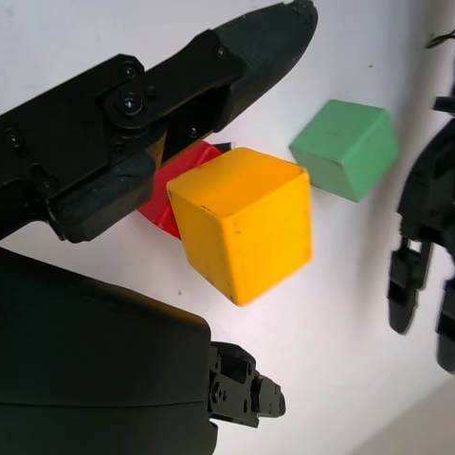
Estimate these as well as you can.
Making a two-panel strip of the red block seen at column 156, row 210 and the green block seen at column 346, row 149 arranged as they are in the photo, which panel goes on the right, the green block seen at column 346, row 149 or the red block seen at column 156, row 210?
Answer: the green block
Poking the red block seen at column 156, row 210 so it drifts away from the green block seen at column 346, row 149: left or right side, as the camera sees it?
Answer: right
